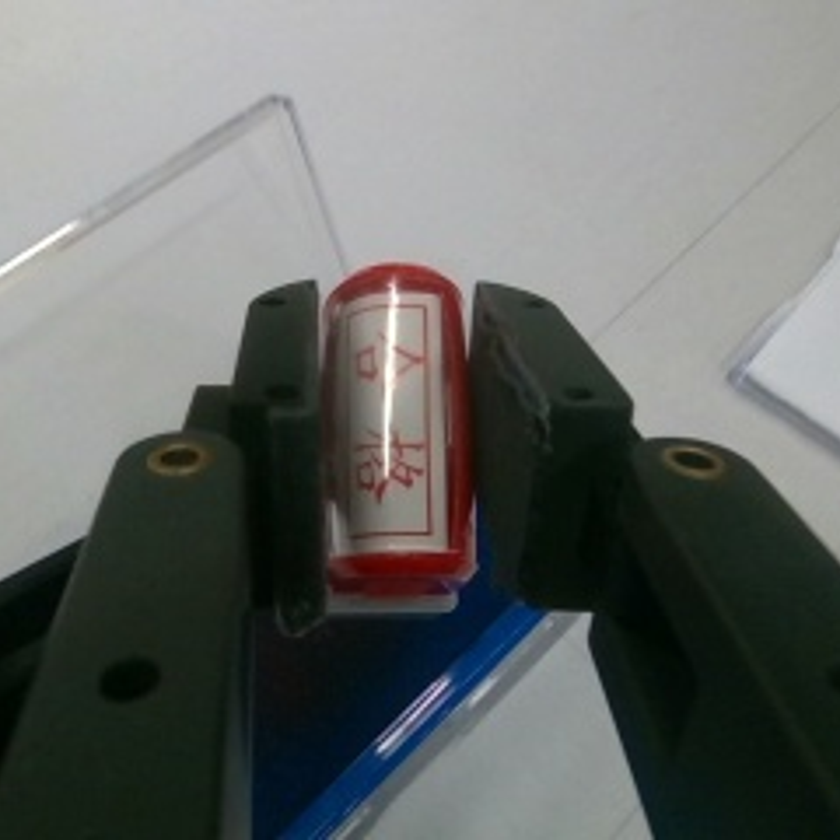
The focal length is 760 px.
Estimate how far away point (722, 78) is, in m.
0.297
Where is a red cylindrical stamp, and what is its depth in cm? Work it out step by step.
Pixel: (397, 404)
Endpoints: (391, 264), (403, 599)
Apparent size = sqrt((403 - 391)^2 + (599 - 264)^2) = 335 px
True size: about 4.7 cm
Depth = focal length * true size / apparent size = 760 * 4.7 / 335 = 10.7 cm
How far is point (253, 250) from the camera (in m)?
0.266
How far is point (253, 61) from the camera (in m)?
0.310
